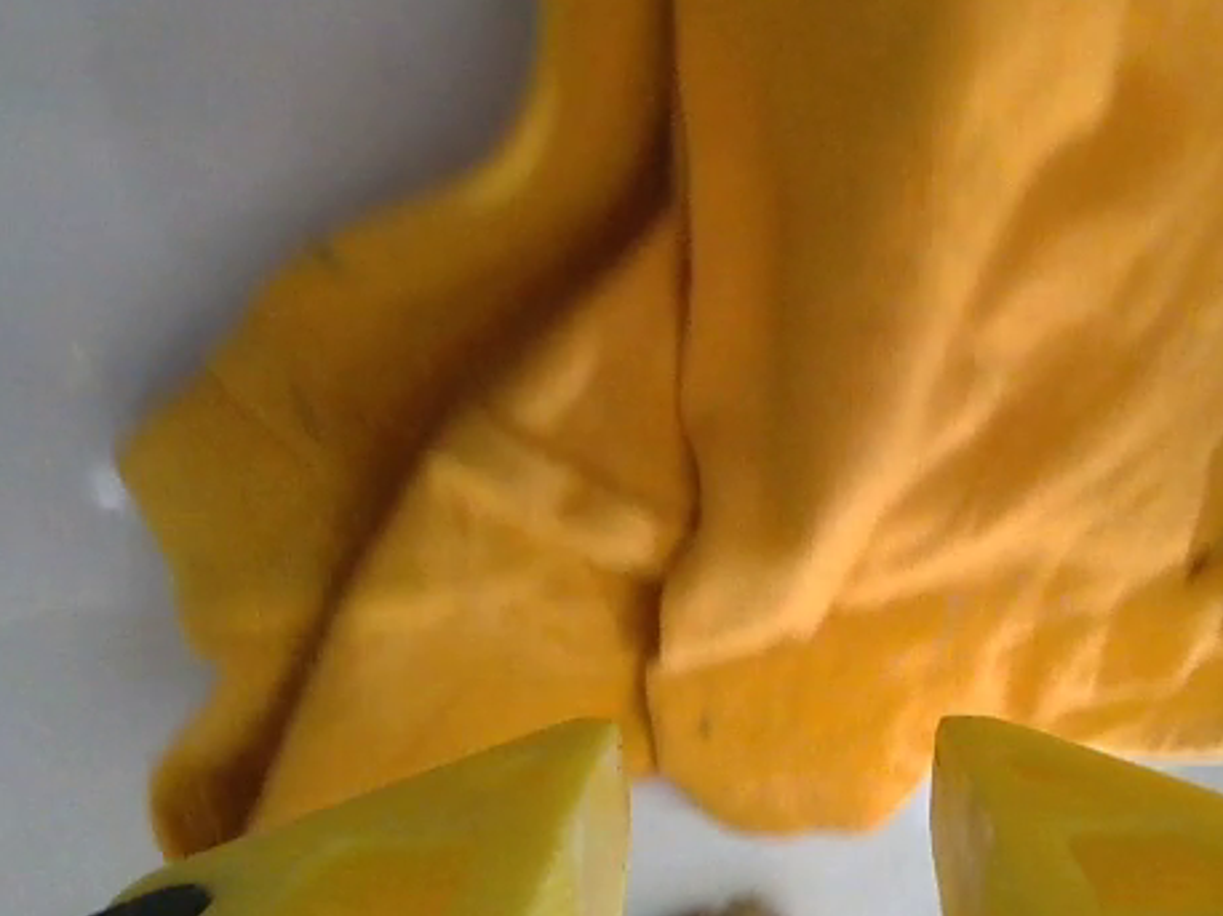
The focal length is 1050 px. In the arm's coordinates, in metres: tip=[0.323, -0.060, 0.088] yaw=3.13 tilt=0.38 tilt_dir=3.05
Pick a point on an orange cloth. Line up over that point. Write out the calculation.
Orange cloth: pixel (1024, 268)
Where the gripper would land: (632, 484)
Offset right in the image: about 0.057 m
Offset up in the image: about 0.021 m
Image right, in the arm's axes = (cos(yaw), sin(yaw)) = (cos(3.13), sin(3.13)) = (-1.000, 0.012)
Image up, in the arm's axes = (-sin(yaw), cos(yaw)) = (-0.012, -1.000)
Move = offset right * image right + offset up * image up = 0.057 * (-1.000, 0.012) + 0.021 * (-0.012, -1.000) = (-0.057, -0.020) m
Goal = tip + move = (0.323, -0.060) + (-0.057, -0.020) = (0.266, -0.080) m
Length of the move = sqrt((-0.057)^2 + (-0.020)^2) = 0.060 m
Lined up before the move (within 0.02 m)? 0.060 >= 0.02, so no
